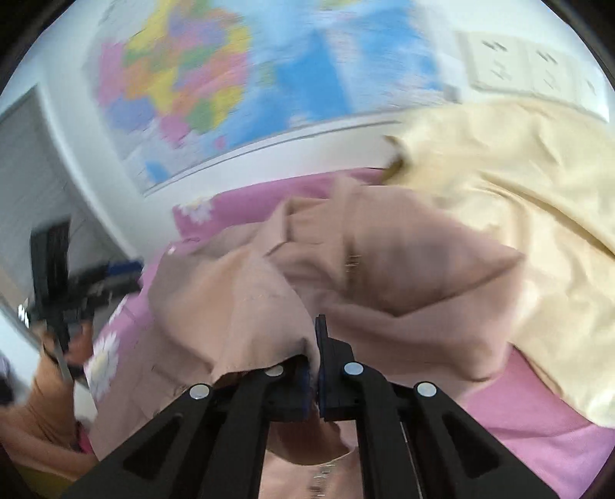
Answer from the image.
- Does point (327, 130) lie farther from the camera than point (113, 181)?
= no
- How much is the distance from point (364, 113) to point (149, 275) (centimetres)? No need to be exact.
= 59
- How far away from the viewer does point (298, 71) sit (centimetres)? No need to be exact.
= 27
